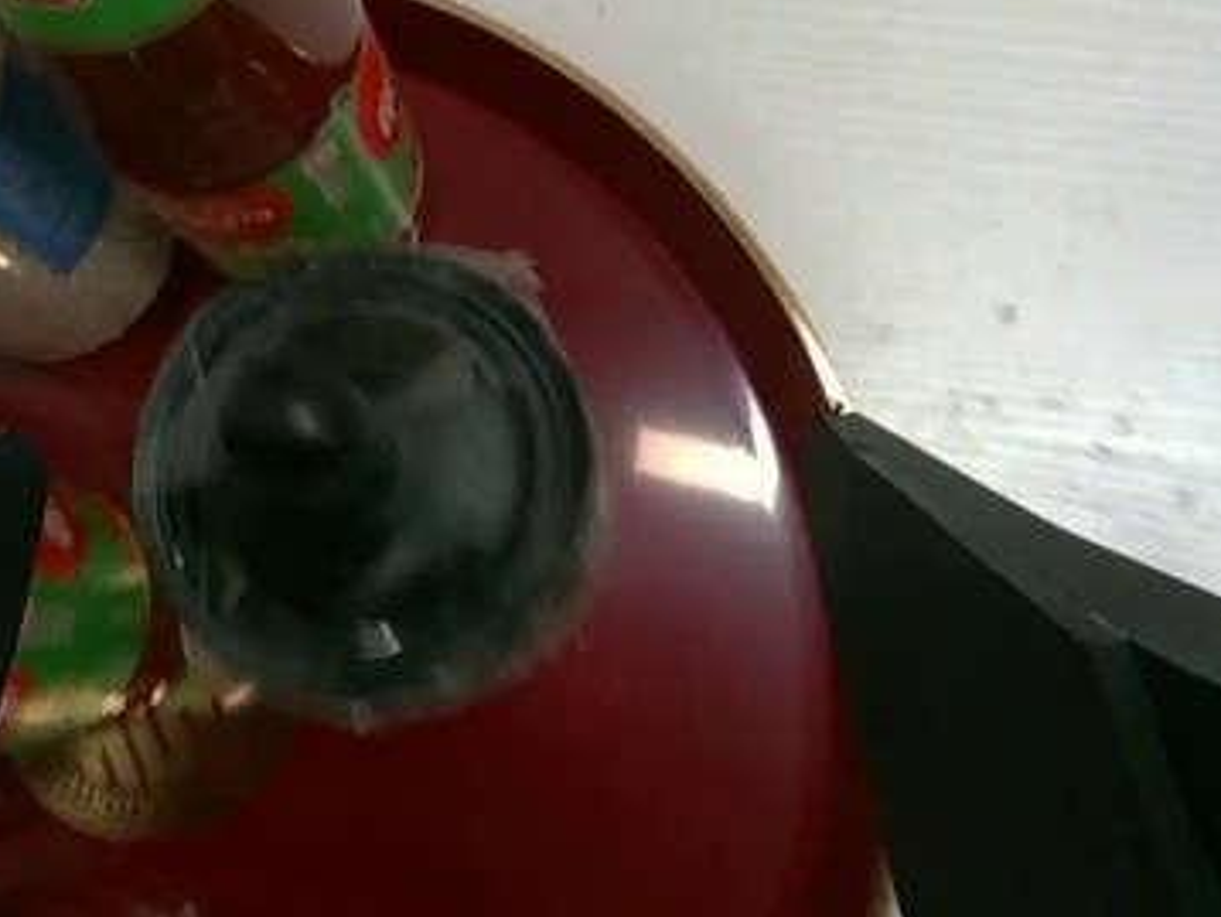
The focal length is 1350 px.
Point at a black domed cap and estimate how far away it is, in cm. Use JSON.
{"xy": [363, 482], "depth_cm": 15.2}
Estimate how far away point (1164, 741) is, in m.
0.072
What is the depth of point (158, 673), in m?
0.274
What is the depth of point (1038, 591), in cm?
9.1
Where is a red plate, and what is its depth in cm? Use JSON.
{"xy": [605, 874], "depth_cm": 25.8}
